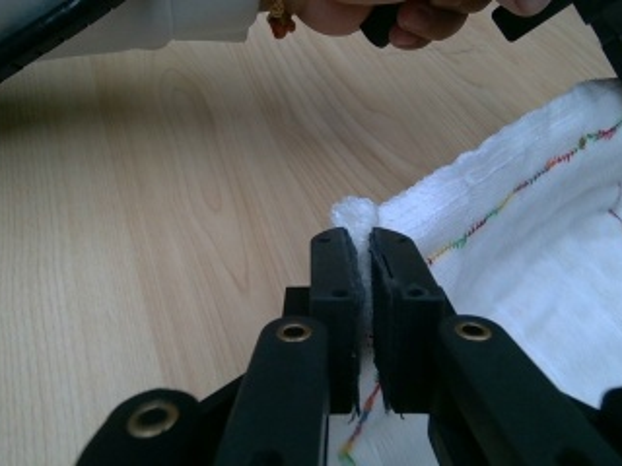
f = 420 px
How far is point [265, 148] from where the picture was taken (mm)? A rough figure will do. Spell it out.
two hundred fifty-three millimetres
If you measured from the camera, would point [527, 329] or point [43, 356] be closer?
point [43, 356]
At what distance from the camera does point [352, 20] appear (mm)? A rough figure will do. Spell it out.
two hundred one millimetres
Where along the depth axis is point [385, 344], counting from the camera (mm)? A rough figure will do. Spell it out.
eighty-three millimetres
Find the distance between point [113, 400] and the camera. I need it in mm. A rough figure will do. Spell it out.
one hundred sixty-one millimetres
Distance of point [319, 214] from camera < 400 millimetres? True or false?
true
